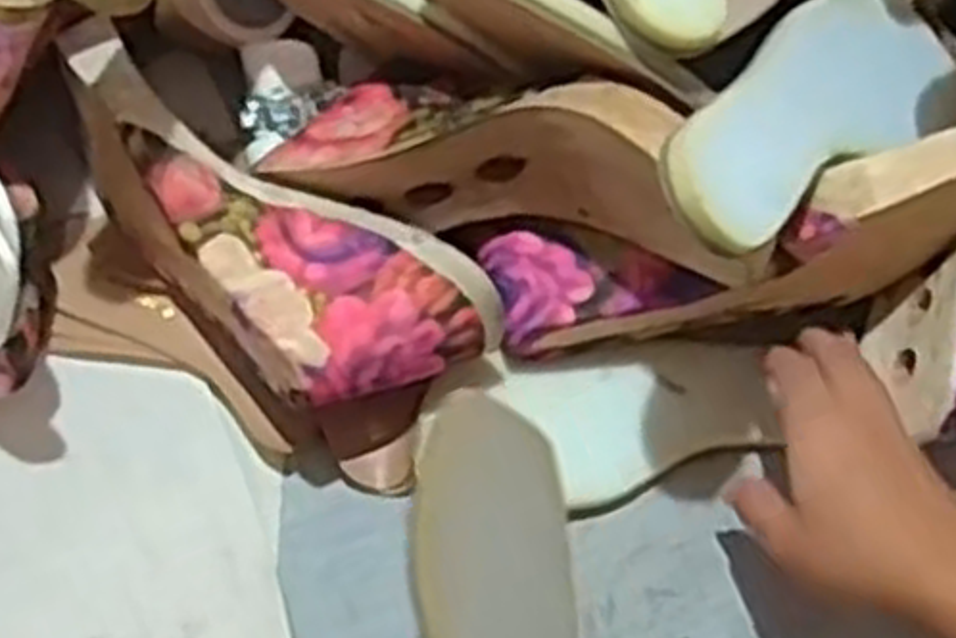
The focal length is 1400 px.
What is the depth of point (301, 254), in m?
0.567
